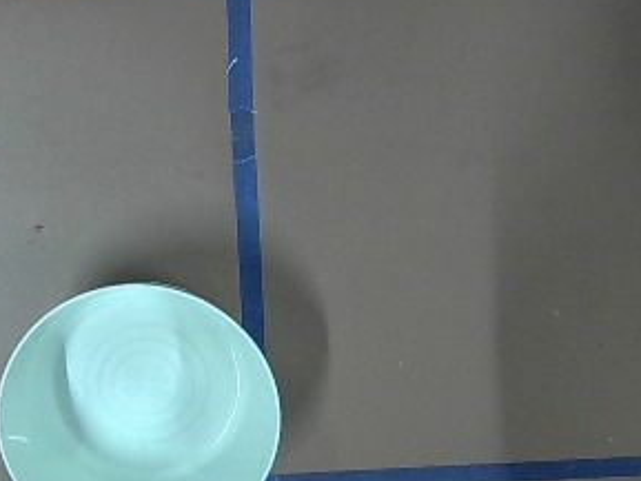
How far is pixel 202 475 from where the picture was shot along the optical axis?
1.544ft

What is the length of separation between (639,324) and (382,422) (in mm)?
124

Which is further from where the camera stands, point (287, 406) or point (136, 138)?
point (287, 406)

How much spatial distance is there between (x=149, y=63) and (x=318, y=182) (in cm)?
9.0

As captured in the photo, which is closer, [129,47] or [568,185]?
[129,47]

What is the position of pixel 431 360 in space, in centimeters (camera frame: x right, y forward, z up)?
(5.0, 47.9, -5.5)

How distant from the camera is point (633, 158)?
465 mm

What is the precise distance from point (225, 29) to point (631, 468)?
277 millimetres

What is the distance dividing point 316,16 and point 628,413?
0.764 feet

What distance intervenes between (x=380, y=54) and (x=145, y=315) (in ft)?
0.509

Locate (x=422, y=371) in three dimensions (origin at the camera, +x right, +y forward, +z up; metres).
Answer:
(0.046, 0.480, -0.060)

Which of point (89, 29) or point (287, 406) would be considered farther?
point (287, 406)

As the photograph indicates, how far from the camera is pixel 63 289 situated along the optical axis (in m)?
0.457

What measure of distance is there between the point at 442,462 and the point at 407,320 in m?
0.072

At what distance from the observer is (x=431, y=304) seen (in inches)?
18.63

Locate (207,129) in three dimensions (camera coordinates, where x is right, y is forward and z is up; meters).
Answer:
(-0.049, 0.446, 0.048)

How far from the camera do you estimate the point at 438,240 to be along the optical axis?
1.531 feet

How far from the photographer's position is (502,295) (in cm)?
47.5

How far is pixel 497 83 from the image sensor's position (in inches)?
17.81

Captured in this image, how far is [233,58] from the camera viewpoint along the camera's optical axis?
440 mm

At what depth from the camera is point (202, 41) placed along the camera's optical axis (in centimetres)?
43.7
